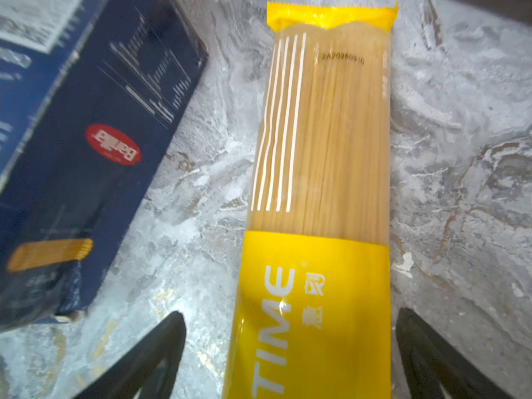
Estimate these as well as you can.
**Question:** If the picture stays fixed, which way must the frame move to put the wide Barilla box at (94, 68) in the centre, left or right?
**Answer:** left

**Question:** Is the wide Barilla box at (94, 68) most distant from the right or left edge of the photo?
**Answer:** right

